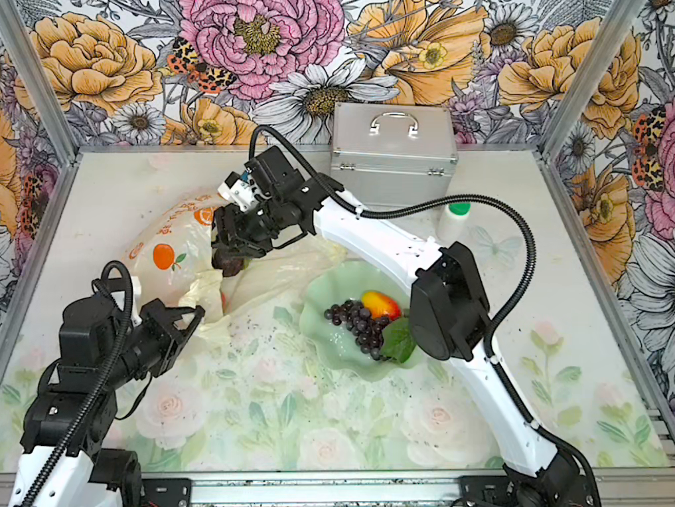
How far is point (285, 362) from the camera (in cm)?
90.0
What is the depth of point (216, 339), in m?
0.745
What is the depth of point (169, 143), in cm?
128.6
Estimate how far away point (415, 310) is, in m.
0.620
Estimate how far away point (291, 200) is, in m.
0.737
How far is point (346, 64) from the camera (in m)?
1.109
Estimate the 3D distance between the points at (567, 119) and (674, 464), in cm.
72.6
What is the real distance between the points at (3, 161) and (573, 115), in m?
1.256
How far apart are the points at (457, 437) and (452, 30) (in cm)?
77.2
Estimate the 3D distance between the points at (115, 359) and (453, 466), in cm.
54.7
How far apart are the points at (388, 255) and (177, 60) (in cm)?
69.5
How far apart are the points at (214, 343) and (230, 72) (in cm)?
61.7
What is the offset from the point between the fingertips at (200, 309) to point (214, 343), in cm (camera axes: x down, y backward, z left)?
4.5, 2.0, -2.4
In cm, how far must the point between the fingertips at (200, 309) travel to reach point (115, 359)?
16.5
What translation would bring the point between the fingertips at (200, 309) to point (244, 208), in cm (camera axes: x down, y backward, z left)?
-15.3, -8.0, -6.1
